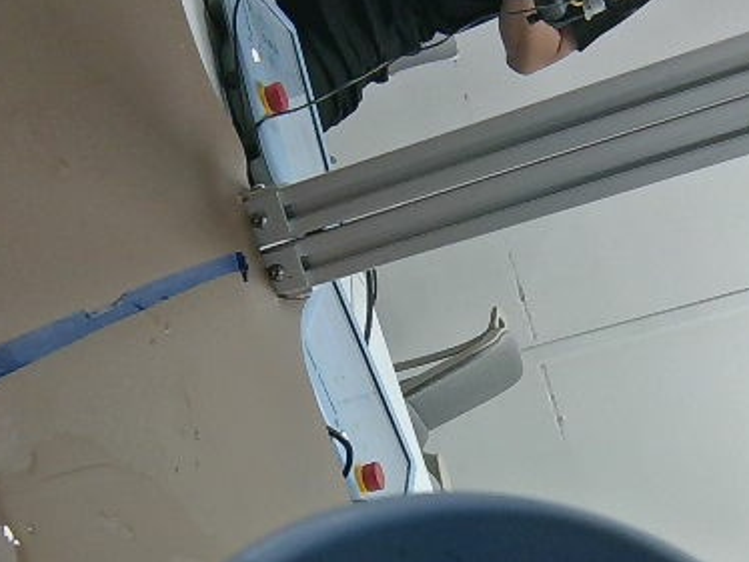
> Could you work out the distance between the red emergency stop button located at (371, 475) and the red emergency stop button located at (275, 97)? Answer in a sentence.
The distance separating the red emergency stop button located at (371, 475) and the red emergency stop button located at (275, 97) is roughly 38.6 cm.
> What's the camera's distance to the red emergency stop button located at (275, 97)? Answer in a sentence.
The camera sees the red emergency stop button located at (275, 97) at a depth of 91.8 cm.
